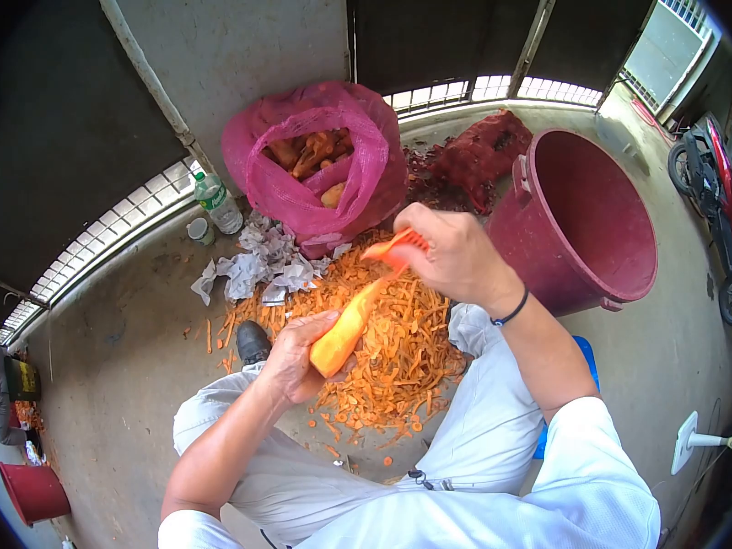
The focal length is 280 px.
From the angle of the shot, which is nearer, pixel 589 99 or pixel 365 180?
pixel 365 180

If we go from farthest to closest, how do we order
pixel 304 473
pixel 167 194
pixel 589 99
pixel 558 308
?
1. pixel 589 99
2. pixel 167 194
3. pixel 558 308
4. pixel 304 473

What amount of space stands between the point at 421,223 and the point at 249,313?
0.79 meters

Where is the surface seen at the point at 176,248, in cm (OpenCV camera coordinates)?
(-78.1, -11.2, 96.8)

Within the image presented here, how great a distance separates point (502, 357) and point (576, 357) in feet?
0.38

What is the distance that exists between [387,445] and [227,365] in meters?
0.59

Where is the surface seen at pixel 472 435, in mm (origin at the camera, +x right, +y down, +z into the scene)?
(162, 244, 353)

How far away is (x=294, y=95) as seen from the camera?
65.6 cm

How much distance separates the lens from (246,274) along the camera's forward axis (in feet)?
2.85

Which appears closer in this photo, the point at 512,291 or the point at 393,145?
the point at 512,291

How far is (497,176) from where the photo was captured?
0.98 metres

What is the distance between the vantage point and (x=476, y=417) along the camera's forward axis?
0.36 meters

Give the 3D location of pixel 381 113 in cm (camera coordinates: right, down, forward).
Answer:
(4.1, -42.3, 64.9)

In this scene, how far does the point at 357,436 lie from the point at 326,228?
2.044 ft

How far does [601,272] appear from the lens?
604mm

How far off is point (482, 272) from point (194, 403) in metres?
0.44

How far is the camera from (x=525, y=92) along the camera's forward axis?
3.879 ft

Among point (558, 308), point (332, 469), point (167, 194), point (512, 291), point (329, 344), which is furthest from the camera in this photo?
point (167, 194)

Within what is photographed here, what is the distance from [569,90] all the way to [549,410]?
206.5 cm

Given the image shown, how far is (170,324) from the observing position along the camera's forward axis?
2.896ft

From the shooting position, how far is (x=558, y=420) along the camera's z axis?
0.25 meters

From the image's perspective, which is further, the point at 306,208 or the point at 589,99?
the point at 589,99

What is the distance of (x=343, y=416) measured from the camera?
2.580 ft
